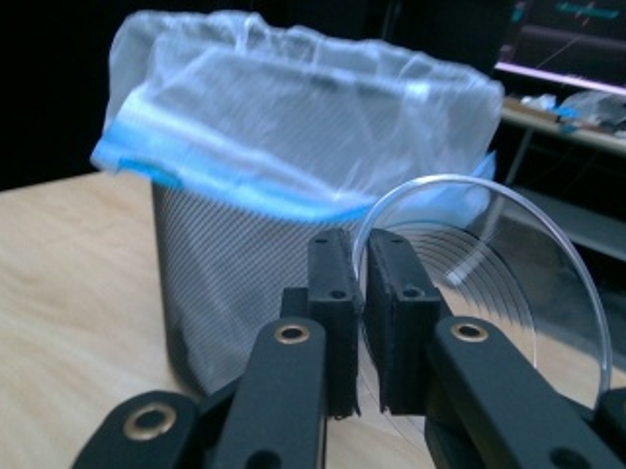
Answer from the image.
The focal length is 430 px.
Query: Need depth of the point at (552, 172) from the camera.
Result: Roughly 1.814 metres.
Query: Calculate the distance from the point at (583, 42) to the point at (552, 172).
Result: Around 0.523 metres, point to point.
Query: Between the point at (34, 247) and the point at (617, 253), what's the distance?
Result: The distance is about 1.897 metres.
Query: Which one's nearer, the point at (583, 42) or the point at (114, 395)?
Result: The point at (114, 395), it seems.
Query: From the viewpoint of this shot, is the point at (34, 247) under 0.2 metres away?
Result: no
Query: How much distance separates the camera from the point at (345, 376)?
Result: It's roughly 0.082 metres from the lens.
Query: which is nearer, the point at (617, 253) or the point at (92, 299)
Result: It looks like the point at (92, 299) is nearer.
